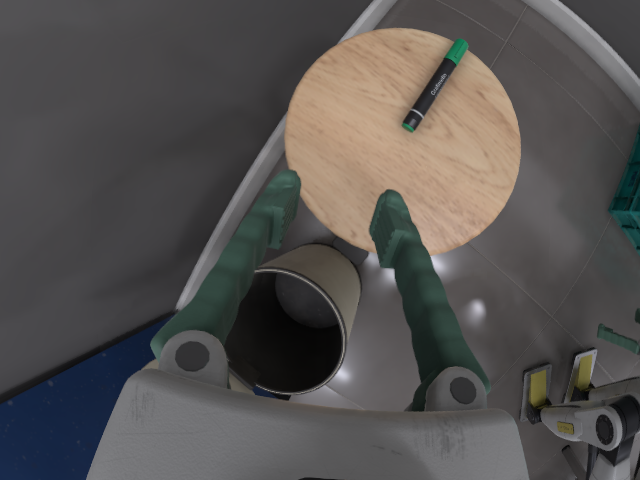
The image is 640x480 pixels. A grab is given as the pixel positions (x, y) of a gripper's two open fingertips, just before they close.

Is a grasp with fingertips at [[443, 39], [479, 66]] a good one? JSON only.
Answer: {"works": false, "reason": "off_balance"}

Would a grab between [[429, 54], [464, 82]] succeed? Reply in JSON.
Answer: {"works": true}

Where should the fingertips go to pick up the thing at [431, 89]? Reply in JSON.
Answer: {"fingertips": [[421, 76], [450, 94]]}

